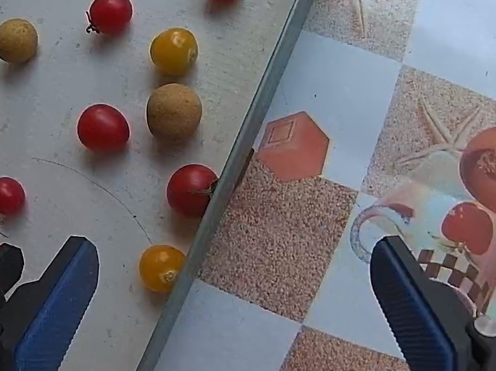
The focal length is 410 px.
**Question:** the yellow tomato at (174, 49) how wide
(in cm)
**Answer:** I'd say 2.2cm.

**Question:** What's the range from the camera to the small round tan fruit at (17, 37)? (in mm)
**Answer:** It's about 198mm away.

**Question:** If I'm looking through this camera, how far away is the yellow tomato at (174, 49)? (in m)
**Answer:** Depth: 0.181m.

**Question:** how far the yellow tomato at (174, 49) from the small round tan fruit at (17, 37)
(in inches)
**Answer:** Somewhere around 3.7in.

